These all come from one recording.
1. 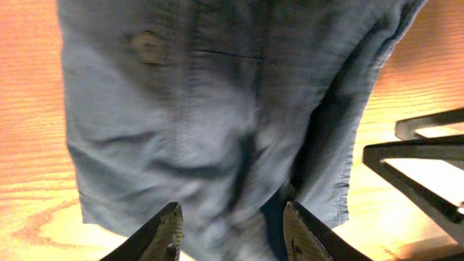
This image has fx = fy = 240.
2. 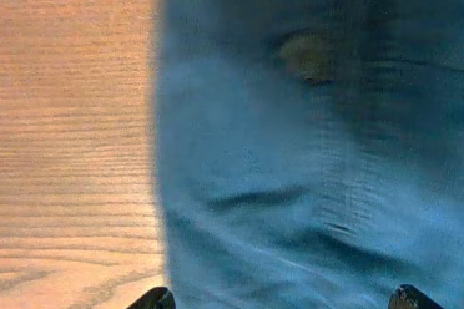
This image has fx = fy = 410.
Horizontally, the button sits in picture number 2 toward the right.
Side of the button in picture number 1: left.
